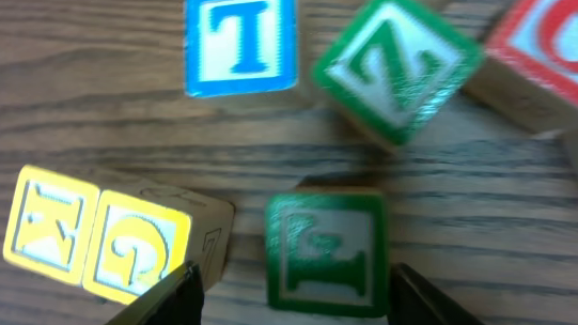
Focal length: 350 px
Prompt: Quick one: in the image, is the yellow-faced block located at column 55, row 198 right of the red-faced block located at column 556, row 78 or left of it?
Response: Left.

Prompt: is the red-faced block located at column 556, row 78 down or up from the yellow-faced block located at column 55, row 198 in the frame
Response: Up.

